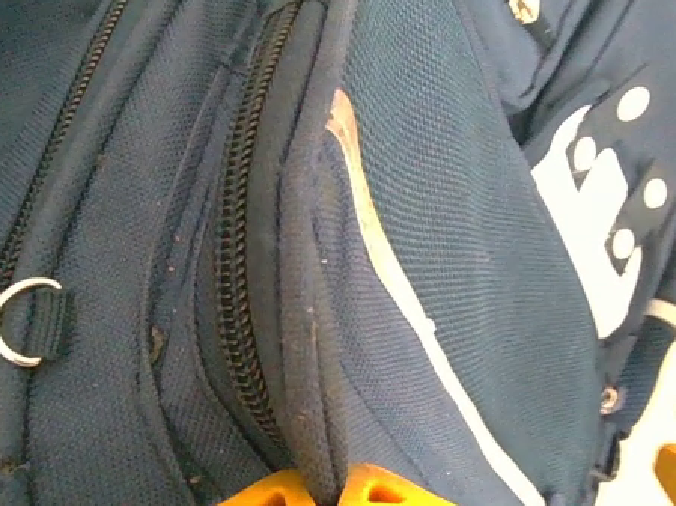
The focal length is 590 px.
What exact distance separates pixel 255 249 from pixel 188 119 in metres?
0.039

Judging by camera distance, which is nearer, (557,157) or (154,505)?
(154,505)

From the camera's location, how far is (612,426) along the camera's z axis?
0.308 meters

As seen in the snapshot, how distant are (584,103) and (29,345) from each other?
0.228 meters

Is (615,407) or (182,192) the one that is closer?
(182,192)

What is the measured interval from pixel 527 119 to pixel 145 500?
20.0 centimetres

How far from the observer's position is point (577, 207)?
0.257 m

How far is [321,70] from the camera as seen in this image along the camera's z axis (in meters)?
0.089

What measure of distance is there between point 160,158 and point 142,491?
0.059 meters

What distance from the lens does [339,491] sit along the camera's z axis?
0.079 m

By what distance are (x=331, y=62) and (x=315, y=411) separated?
0.051 meters

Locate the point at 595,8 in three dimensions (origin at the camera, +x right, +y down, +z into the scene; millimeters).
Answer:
(109, -103, 255)

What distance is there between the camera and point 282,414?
3.25 inches

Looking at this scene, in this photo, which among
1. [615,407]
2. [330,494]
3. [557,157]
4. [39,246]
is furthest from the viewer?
[615,407]

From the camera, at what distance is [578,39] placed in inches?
9.77

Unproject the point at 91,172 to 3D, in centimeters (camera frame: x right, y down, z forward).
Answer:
(-4.5, -1.5, 10.7)

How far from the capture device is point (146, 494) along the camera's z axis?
9.8cm

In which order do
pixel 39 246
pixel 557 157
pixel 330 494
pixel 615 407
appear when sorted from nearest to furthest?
pixel 330 494, pixel 39 246, pixel 557 157, pixel 615 407

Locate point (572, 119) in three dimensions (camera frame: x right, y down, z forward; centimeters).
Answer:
(9.6, -5.4, 24.5)

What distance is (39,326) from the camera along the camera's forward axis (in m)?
0.101

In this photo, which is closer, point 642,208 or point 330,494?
point 330,494

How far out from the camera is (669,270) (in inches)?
13.02

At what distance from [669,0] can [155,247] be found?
283 millimetres
